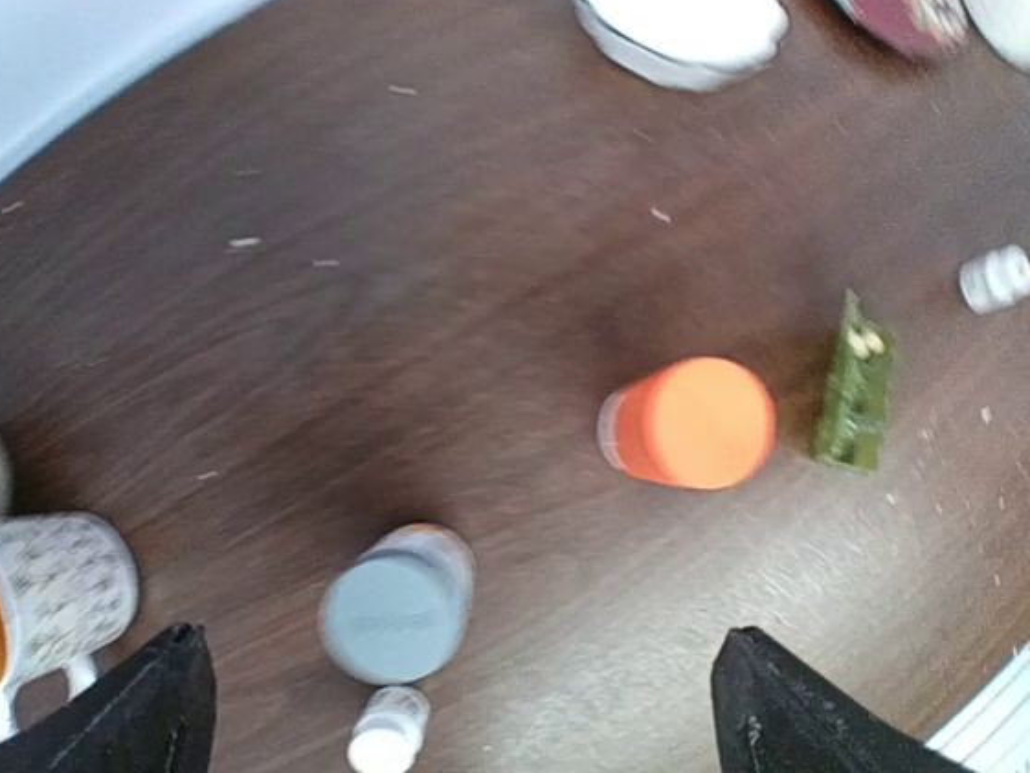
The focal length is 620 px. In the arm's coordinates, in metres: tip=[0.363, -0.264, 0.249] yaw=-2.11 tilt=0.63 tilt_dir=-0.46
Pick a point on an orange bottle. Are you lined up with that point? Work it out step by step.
Orange bottle: at (693, 425)
Spot straight below the gripper: (490, 535)
Error right in the image: about 0.081 m
Error up in the image: about 0.051 m
Image right, in the arm's axes = (cos(yaw), sin(yaw)) = (cos(-2.11), sin(-2.11)) = (-0.513, -0.858)
Image up, in the arm's axes = (-sin(yaw), cos(yaw)) = (0.858, -0.513)
Move = error right * image right + error up * image up = 0.081 * (-0.513, -0.858) + 0.051 * (0.858, -0.513) = (0.002, -0.096) m
Goal = tip + move = (0.363, -0.264) + (0.002, -0.096) = (0.365, -0.360) m
Distance to move = sqrt(0.002^2 + (-0.096)^2) = 0.096 m
Lined up (within 0.02 m)? 0.096 >= 0.02, so no
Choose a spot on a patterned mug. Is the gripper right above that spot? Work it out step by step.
Patterned mug: at (11, 599)
Spot straight below the gripper: (490, 535)
Error right in the image: about -0.213 m
Error up in the image: about -0.036 m
Image right, in the arm's axes = (cos(yaw), sin(yaw)) = (cos(-2.11), sin(-2.11)) = (-0.513, -0.858)
Image up, in the arm's axes = (-sin(yaw), cos(yaw)) = (0.858, -0.513)
Move = error right * image right + error up * image up = -0.213 * (-0.513, -0.858) + (-0.036) * (0.858, -0.513) = (0.078, 0.201) m
Goal = tip + move = (0.363, -0.264) + (0.078, 0.201) = (0.441, -0.063) m
Distance to move = sqrt(0.078^2 + 0.201^2) = 0.216 m
Lined up (within 0.02 m)? 0.216 >= 0.02, so no
